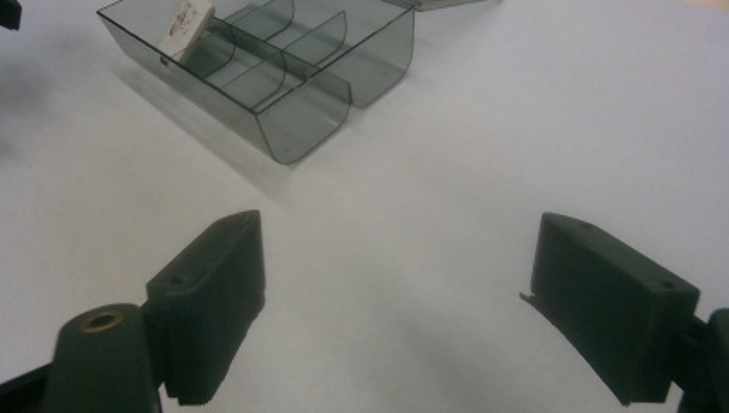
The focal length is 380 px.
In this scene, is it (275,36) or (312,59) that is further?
(275,36)

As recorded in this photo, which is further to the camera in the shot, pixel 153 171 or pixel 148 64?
pixel 148 64

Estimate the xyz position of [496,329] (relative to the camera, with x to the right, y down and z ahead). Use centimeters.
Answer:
(5.5, 5.1, 15.4)

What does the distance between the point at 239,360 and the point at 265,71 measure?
7.79 inches

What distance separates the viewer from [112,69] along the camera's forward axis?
0.295 metres

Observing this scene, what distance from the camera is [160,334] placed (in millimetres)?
64

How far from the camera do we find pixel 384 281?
17.0 centimetres

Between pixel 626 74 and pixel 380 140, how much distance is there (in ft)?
0.547

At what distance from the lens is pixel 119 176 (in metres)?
0.225

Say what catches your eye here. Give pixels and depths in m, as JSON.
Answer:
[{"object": "box", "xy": [284, 78], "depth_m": 0.256}]

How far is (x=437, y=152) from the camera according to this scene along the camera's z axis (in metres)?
0.214

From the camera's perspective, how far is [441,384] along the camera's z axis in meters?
0.144

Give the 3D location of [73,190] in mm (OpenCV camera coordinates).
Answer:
(-174, -10, 222)

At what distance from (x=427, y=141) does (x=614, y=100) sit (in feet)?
0.392

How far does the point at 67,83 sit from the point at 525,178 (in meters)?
0.338

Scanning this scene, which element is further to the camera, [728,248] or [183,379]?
[728,248]

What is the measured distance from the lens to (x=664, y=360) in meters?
0.066

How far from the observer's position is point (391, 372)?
0.148 meters
